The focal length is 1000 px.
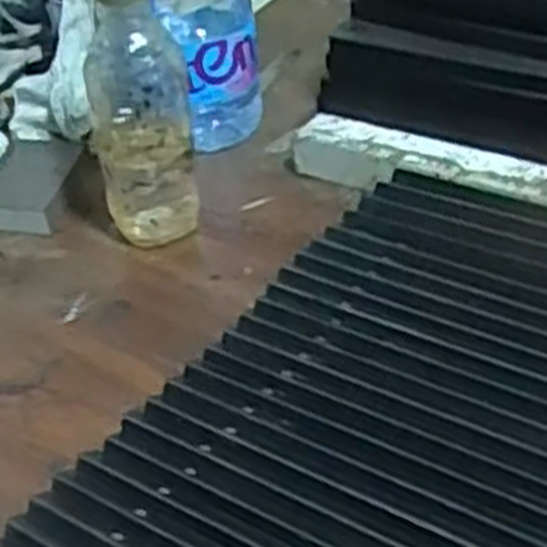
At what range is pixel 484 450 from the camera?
0.54 meters

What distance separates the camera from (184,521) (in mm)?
524

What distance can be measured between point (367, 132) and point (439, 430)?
319 millimetres

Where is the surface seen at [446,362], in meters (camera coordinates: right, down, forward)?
(0.102, 0.053, 0.594)

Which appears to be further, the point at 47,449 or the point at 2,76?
the point at 2,76

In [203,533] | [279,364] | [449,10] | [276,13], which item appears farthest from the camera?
[276,13]

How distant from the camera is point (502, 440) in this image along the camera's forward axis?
548mm

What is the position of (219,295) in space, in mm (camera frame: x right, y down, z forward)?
(-40, 16, 733)

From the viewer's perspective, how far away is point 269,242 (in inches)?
30.28

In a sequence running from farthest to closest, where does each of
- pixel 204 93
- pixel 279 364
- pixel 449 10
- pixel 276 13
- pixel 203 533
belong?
1. pixel 276 13
2. pixel 204 93
3. pixel 449 10
4. pixel 279 364
5. pixel 203 533

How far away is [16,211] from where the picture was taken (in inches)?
31.53

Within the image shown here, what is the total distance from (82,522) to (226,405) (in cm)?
10.9

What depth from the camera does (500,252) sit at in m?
0.67

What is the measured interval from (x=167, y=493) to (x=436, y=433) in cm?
15.2

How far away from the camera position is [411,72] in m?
0.76

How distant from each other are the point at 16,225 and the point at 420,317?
351 mm

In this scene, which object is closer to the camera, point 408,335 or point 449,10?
point 408,335

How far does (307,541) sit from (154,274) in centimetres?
30.5

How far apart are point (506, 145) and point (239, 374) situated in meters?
0.29

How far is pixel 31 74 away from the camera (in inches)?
35.05

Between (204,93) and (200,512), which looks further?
(204,93)

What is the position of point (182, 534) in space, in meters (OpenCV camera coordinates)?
(-0.048, 0.137, 0.520)

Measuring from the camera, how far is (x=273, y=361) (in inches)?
23.95
